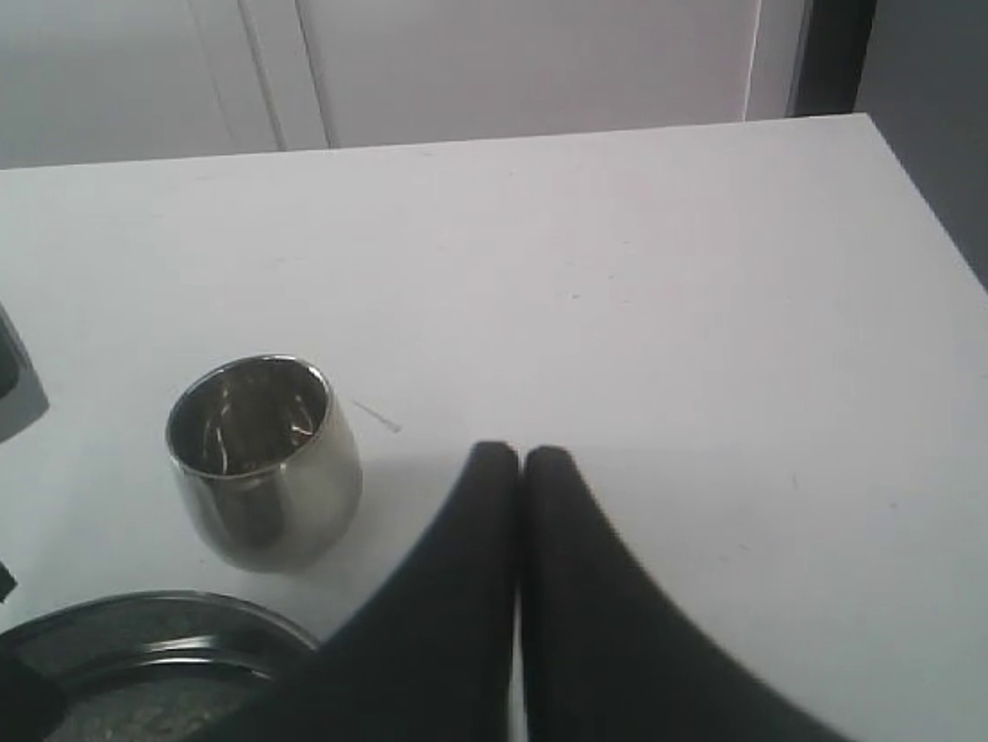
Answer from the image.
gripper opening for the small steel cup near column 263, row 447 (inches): 2.8
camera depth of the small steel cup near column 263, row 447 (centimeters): 41.1
